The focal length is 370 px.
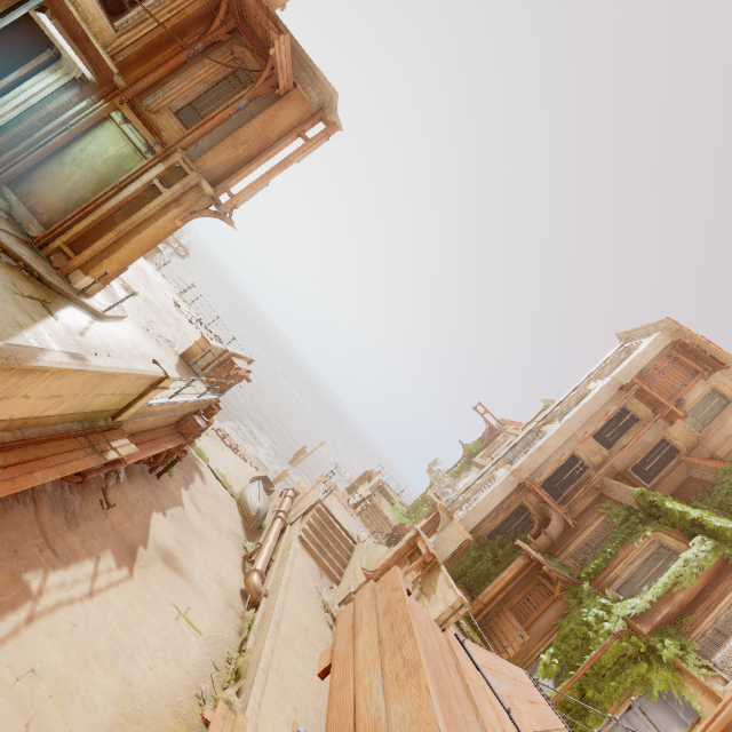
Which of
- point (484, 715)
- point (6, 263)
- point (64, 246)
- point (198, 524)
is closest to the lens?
point (484, 715)

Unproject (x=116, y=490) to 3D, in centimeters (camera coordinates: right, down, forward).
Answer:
(-671, 333, 982)

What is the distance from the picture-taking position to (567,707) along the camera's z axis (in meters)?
11.2

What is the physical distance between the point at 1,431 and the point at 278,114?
10.2m

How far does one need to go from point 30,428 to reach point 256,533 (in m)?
14.4

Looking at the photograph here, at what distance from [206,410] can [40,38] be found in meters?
10.9

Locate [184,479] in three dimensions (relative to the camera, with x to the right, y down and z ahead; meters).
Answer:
(-7.57, 4.75, 15.28)

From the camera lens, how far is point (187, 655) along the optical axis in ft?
27.4

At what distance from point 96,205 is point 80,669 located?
33.6 feet

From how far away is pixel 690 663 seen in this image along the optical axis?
10594 mm

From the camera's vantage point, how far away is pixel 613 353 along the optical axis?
75.5 feet

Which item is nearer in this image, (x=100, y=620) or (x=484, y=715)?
(x=484, y=715)

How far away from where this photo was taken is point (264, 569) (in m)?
13.9

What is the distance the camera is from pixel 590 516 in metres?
16.7

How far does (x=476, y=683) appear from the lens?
2.52 m

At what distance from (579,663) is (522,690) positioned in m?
11.0

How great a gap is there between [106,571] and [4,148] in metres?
10.5

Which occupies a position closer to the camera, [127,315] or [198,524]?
[127,315]

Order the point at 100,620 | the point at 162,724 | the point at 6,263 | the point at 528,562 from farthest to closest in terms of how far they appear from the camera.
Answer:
1. the point at 528,562
2. the point at 6,263
3. the point at 100,620
4. the point at 162,724

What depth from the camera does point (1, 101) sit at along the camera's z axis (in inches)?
343

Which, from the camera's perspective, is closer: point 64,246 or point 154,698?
point 154,698

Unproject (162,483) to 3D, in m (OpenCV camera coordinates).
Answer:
(-7.19, 4.15, 12.97)

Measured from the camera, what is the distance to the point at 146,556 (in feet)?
31.6
